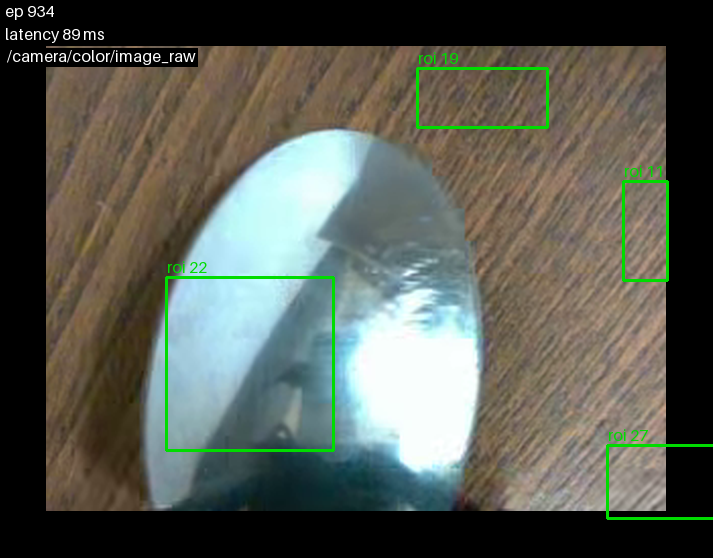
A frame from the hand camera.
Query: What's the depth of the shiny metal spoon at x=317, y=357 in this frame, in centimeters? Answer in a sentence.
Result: The shiny metal spoon at x=317, y=357 appears at a camera distance of 8.3 cm.
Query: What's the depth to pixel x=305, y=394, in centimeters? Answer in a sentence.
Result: The camera sees pixel x=305, y=394 at a depth of 8.4 cm.
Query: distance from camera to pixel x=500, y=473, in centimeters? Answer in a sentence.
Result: The estimated depth of pixel x=500, y=473 from the camera is 9.6 cm.
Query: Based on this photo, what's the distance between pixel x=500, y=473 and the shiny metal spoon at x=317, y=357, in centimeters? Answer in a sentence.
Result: Measured in 3D, the distance from pixel x=500, y=473 to the shiny metal spoon at x=317, y=357 is 3.4 cm.
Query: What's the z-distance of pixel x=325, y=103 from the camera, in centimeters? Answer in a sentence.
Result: The camera is separated from pixel x=325, y=103 by 8.8 cm.
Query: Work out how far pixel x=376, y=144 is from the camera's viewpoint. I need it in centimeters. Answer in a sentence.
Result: The distance between the lens and pixel x=376, y=144 is 8.4 cm.
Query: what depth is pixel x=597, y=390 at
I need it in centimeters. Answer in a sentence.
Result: Along the camera's viewing axis, pixel x=597, y=390 is 9.2 cm out.
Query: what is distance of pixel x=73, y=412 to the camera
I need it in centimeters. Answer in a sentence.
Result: The camera sees pixel x=73, y=412 at a depth of 10.2 cm.
